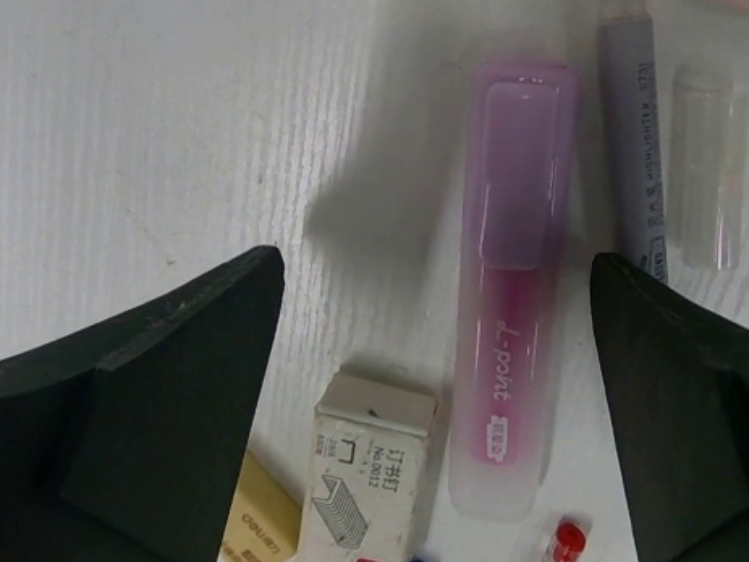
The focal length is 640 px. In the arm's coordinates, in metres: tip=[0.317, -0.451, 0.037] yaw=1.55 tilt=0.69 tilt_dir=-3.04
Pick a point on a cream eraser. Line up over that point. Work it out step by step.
Cream eraser: pixel (258, 532)
Spot straight below the gripper: (437, 251)
Offset right in the image ≈ -0.049 m
Offset up in the image ≈ -0.081 m
Image right, in the arm's axes = (cos(yaw), sin(yaw)) = (cos(1.55), sin(1.55)) = (0.021, 1.000)
Image up, in the arm's axes = (-sin(yaw), cos(yaw)) = (-1.000, 0.021)
Move = offset right * image right + offset up * image up = -0.049 * (0.021, 1.000) + (-0.081) * (-1.000, 0.021) = (0.080, -0.051) m
New position = tip + move = (0.317, -0.451) + (0.080, -0.051) = (0.397, -0.502) m
Distance to move = sqrt(0.080^2 + (-0.051)^2) = 0.095 m
Lined up before the move (within 0.02 m)? 0.095 >= 0.02, so no
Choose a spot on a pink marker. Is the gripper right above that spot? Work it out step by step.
Pink marker: pixel (512, 293)
Spot straight below the gripper: (437, 251)
Offset right in the image ≈ 0.019 m
Offset up in the image ≈ -0.005 m
Image right, in the arm's axes = (cos(yaw), sin(yaw)) = (cos(1.55), sin(1.55)) = (0.021, 1.000)
Image up, in the arm's axes = (-sin(yaw), cos(yaw)) = (-1.000, 0.021)
Move = offset right * image right + offset up * image up = 0.019 * (0.021, 1.000) + (-0.005) * (-1.000, 0.021) = (0.005, 0.019) m
New position = tip + move = (0.317, -0.451) + (0.005, 0.019) = (0.322, -0.432) m
Distance to move = sqrt(0.005^2 + 0.019^2) = 0.01965 m
Lined up (within 0.02 m)? 0.01965 < 0.02, so yes
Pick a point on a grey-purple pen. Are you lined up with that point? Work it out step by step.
Grey-purple pen: pixel (631, 148)
Spot straight below the gripper: (437, 251)
Offset right in the image ≈ 0.044 m
Offset up in the image ≈ 0.028 m
Image right, in the arm's axes = (cos(yaw), sin(yaw)) = (cos(1.55), sin(1.55)) = (0.021, 1.000)
Image up, in the arm's axes = (-sin(yaw), cos(yaw)) = (-1.000, 0.021)
Move = offset right * image right + offset up * image up = 0.044 * (0.021, 1.000) + 0.028 * (-1.000, 0.021) = (-0.027, 0.045) m
New position = tip + move = (0.317, -0.451) + (-0.027, 0.045) = (0.290, -0.406) m
Distance to move = sqrt((-0.027)^2 + 0.045^2) = 0.052 m
Lined up (within 0.02 m)? 0.052 >= 0.02, so no
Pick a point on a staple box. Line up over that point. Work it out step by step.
Staple box: pixel (371, 468)
Spot straight below the gripper: (437, 251)
Offset right in the image ≈ -0.016 m
Offset up in the image ≈ -0.054 m
Image right, in the arm's axes = (cos(yaw), sin(yaw)) = (cos(1.55), sin(1.55)) = (0.021, 1.000)
Image up, in the arm's axes = (-sin(yaw), cos(yaw)) = (-1.000, 0.021)
Move = offset right * image right + offset up * image up = -0.016 * (0.021, 1.000) + (-0.054) * (-1.000, 0.021) = (0.054, -0.017) m
New position = tip + move = (0.317, -0.451) + (0.054, -0.017) = (0.371, -0.468) m
Distance to move = sqrt(0.054^2 + (-0.017)^2) = 0.057 m
Lined up before the move (within 0.02 m)? 0.057 >= 0.02, so no
